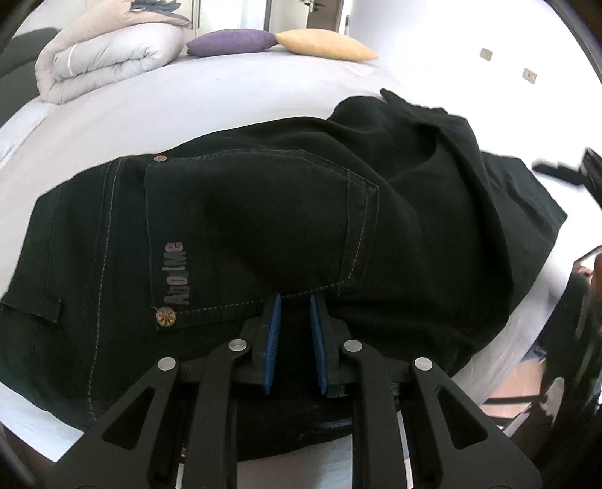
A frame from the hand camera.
* **measured depth of the pants at (263,226):** 0.123 meters
* **shallower of the spot at (374,211) and the spot at (261,60):** The spot at (374,211)
* **pixel of the bed:** (225,102)
* **distance from camera to the spot at (243,182):** 0.131 meters
